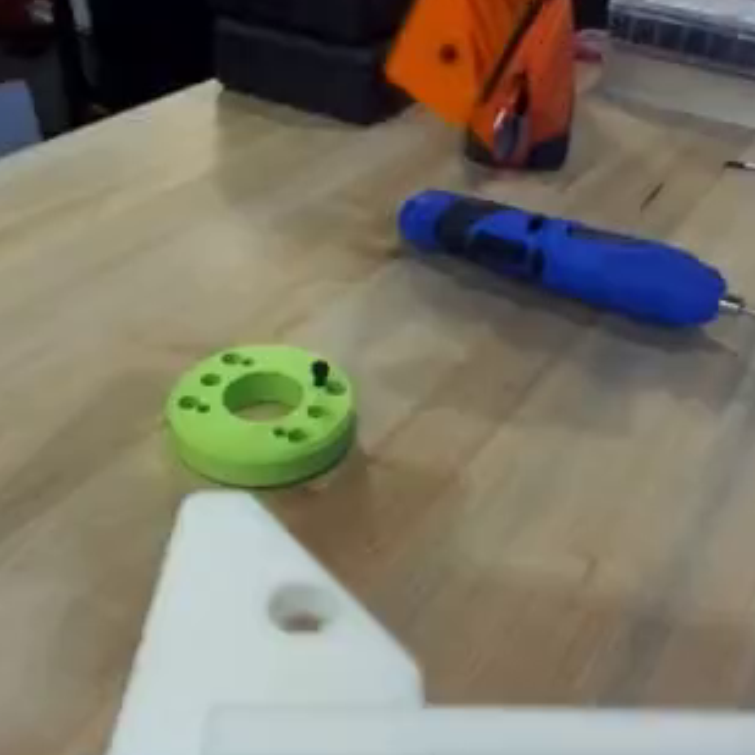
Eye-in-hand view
<question>To pick up the round green disc, how wide is it across, in inches? Just the number.</question>
<answer>3.4</answer>
<question>Where along the depth axis is the round green disc, counting from the camera, in inches? Just the number.</question>
<answer>17.4</answer>
